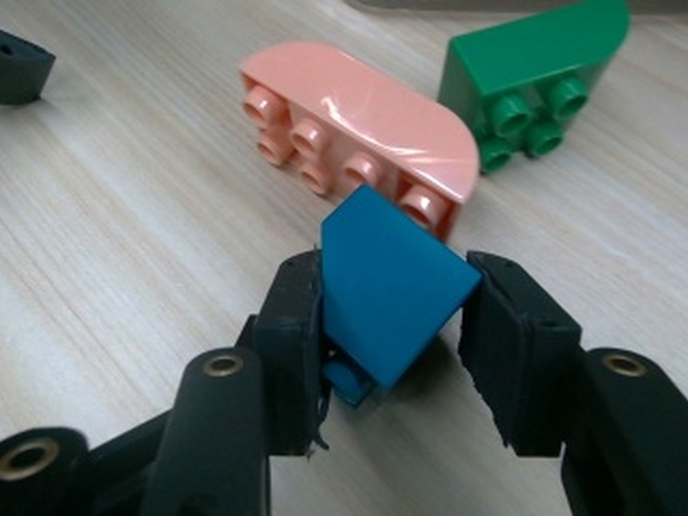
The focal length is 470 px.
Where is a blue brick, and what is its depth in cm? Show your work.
Location: (388, 295)
Opposite edges: (330, 337), (421, 229)
Span in the image = √((421 - 330)² + (337 - 229)²) = 141 px
True span ≈ 2.4 cm
Distance = focal length × true span / span in the image = 470 × 2.4 / 141 = 8.0 cm
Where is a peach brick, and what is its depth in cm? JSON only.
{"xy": [364, 119], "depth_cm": 10.6}
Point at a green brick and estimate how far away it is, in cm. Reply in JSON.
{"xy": [534, 59], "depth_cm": 11.3}
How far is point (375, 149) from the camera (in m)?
0.103
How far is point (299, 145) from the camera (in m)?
0.114
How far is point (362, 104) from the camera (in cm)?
10.7
